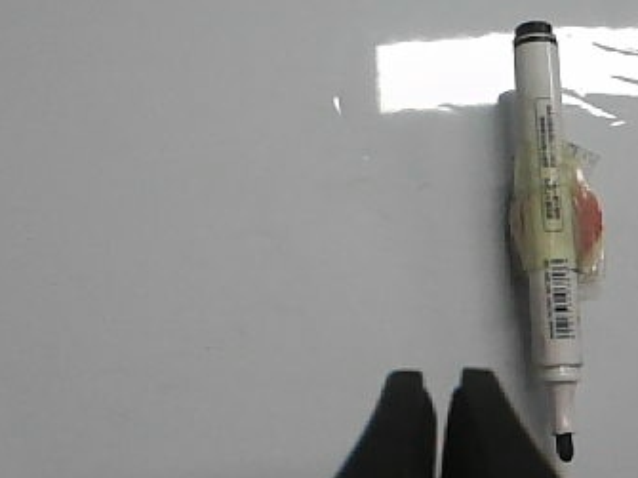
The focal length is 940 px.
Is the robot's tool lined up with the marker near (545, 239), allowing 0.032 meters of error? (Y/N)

N.

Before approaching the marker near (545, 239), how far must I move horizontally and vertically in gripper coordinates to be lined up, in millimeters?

35 millimeters right and 47 millimeters down.

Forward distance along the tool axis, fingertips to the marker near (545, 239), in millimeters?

162 millimeters.

